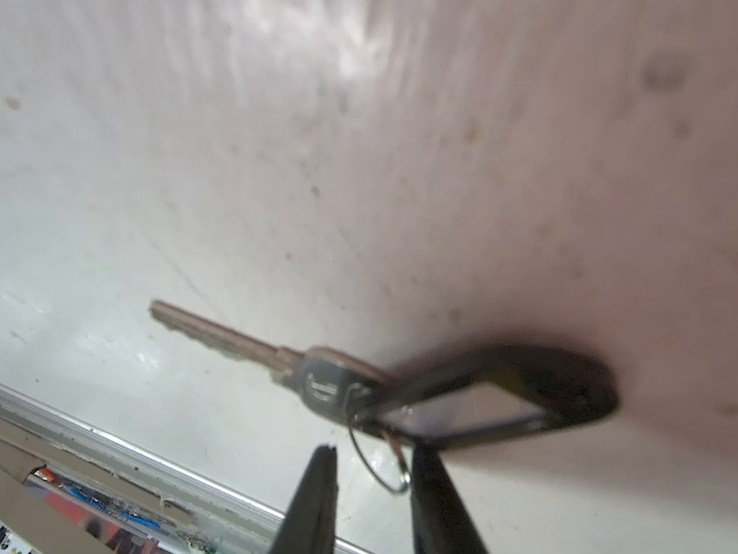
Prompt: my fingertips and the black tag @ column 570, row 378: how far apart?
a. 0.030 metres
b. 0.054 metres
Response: b. 0.054 metres

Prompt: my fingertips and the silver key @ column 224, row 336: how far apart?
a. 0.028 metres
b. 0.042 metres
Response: b. 0.042 metres

